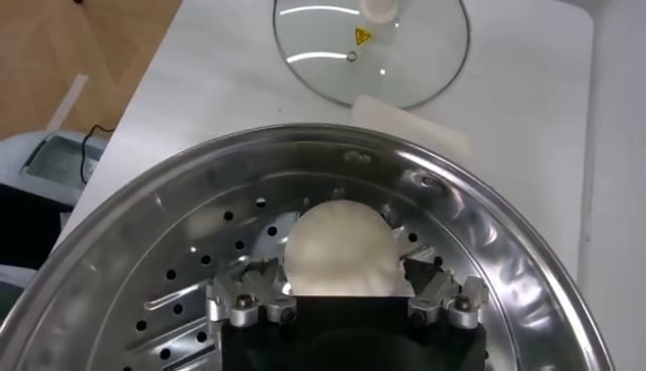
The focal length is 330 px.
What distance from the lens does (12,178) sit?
0.861 m

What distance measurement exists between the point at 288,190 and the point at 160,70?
1.034 feet

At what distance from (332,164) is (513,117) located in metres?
0.354

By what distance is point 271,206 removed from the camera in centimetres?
24.4

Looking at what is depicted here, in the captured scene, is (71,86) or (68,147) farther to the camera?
(71,86)

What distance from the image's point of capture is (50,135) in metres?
0.920

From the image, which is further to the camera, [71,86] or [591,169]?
[71,86]

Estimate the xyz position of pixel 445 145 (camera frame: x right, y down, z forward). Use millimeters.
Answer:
(74, -26, 206)

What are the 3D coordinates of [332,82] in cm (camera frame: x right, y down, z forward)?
(0.8, -14.0, 44.2)

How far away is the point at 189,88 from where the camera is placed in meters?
0.433

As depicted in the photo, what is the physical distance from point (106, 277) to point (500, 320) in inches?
9.64

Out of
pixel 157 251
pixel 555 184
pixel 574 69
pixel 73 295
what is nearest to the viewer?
pixel 73 295

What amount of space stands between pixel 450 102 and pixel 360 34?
155 millimetres

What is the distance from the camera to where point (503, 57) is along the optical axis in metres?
0.482

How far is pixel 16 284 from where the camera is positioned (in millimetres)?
790

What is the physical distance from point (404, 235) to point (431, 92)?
0.903 ft

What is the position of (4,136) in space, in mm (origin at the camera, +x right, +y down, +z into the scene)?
(-1102, -172, 1123)

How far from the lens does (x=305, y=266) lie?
0.227 m

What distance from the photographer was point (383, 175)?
0.226 metres

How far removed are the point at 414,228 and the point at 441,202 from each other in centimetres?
3.7

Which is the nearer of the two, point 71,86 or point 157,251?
point 157,251

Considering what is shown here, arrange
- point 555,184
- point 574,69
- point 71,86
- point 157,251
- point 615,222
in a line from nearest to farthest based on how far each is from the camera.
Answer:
1. point 157,251
2. point 615,222
3. point 555,184
4. point 574,69
5. point 71,86

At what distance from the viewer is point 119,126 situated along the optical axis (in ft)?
1.356
